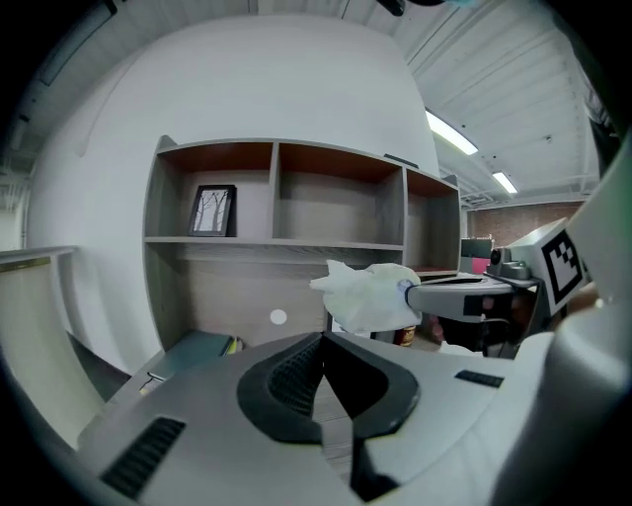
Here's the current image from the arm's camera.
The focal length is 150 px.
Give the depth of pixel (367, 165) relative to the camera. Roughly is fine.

about 334 millimeters

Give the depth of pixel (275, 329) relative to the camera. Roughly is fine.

about 416 millimeters

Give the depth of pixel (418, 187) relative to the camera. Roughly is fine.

about 409 millimeters

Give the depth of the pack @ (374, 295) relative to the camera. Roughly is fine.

about 145 millimeters

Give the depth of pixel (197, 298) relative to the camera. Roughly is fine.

about 364 millimeters

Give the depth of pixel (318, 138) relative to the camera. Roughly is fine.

about 396 millimeters

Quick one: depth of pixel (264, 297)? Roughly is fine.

about 403 millimeters

